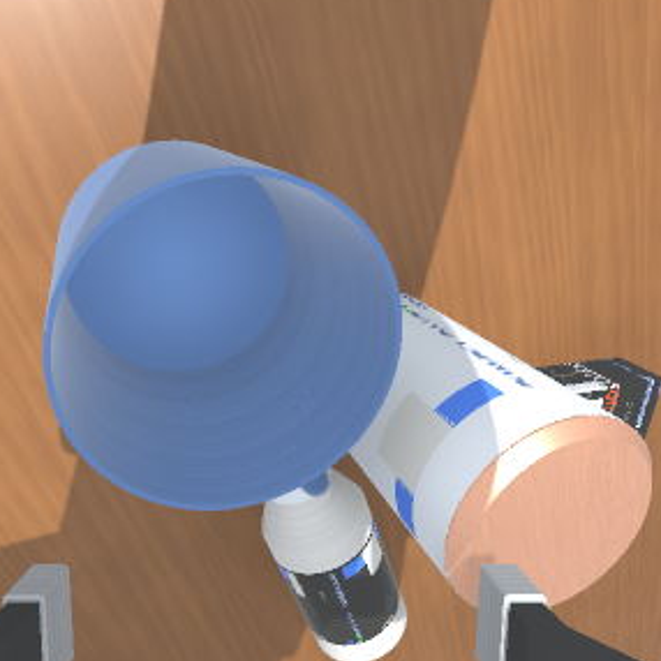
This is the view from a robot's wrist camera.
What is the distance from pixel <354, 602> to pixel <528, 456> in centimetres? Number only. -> 13.8
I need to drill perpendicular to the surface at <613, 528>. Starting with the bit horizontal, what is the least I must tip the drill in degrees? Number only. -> 90
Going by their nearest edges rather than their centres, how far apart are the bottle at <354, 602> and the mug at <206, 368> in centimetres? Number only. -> 1.2
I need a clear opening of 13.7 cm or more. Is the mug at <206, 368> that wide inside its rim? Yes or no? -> no
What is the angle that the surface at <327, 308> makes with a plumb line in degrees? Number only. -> 0
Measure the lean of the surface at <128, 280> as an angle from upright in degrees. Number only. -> 90
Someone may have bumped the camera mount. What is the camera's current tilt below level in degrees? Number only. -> 60
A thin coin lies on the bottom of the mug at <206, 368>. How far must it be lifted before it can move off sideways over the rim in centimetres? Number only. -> 9.1
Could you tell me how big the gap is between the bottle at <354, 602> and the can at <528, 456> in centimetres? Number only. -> 0.6
